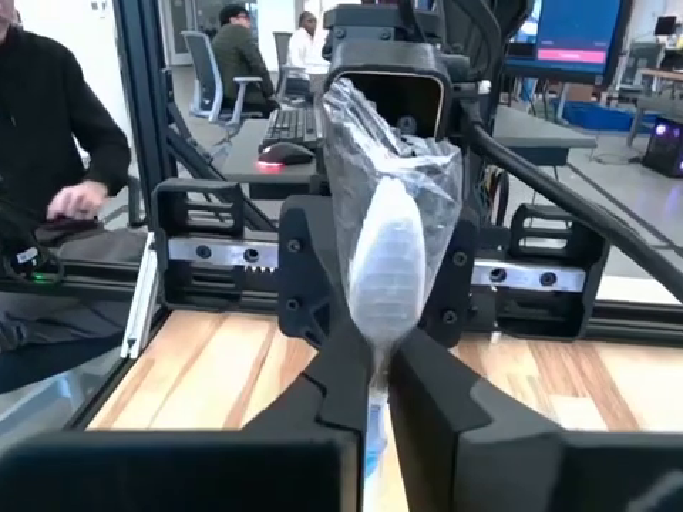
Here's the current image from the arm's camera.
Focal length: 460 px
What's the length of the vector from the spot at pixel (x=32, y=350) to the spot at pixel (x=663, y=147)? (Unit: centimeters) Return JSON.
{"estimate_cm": 506.6}
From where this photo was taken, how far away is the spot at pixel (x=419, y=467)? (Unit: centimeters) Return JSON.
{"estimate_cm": 7.5}
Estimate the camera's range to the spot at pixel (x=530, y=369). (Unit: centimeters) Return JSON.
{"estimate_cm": 52.7}
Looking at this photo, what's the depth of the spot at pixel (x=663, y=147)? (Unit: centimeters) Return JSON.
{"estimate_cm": 428.2}
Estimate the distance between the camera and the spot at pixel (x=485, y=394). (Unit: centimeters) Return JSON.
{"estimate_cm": 6.7}
